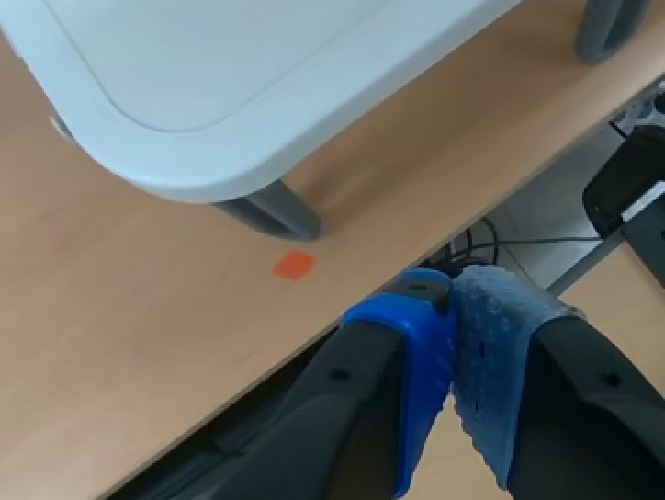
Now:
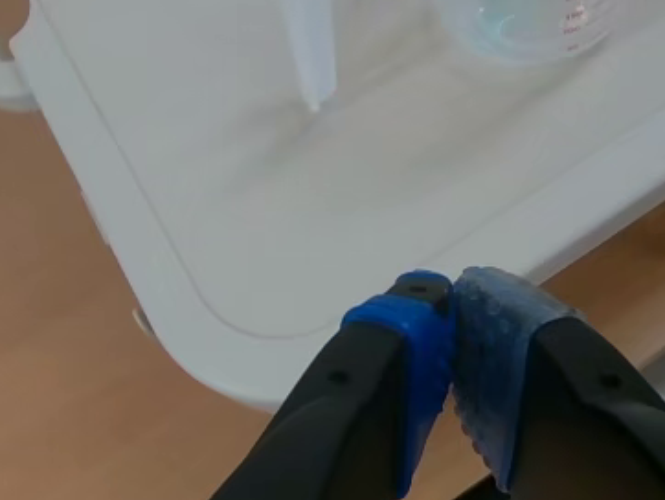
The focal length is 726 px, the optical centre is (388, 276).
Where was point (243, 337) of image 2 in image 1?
[152, 131]
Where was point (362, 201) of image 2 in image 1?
[252, 3]
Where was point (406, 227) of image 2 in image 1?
[293, 25]
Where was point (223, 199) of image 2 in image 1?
[123, 6]
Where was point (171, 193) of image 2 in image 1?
[73, 2]
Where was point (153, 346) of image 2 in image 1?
[85, 172]
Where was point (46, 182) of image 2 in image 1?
out of view
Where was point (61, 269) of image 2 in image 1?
out of view
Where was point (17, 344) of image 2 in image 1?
out of view
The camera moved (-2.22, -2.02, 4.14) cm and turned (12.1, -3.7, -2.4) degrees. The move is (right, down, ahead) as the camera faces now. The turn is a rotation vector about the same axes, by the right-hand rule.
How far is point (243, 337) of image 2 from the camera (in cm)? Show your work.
Same point in image 1: (152, 131)
Lens distortion: small
Without the rotation = (152, 131) rotated by (-12.1, 3.7, 2.4) degrees = (210, 279)
Disparity in y = 279 - 337 = -58 px
Pixels from centre = 279 - 276 = 3 px
Depth = (focal length * move down - pixels from centre * move ahead) / disparity = (726 * (-2.02) - 3 * 4.14) / (-58) = (-1466.52 - 12.42) / (-58) = -1478.94 / (-58) = 25.5 cm
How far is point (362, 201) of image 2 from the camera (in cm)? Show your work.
Same point in image 1: (252, 3)
Lens distortion: small
Without the rotation = (252, 3) rotated by (-12.1, 3.7, 2.4) degrees = (314, 165)
Disparity in x = 314 - 362 = -48 px
Pixels from centre = 314 - 388 = -74 px
Depth = (focal length * move right - pixels from centre * move ahead) / disparity = (726 * (-2.22) - (-74) * 4.14) / (-48) = (-1611.72 - (-306.36)) / (-48) = -1305.36 / (-48) = 27.2 cm
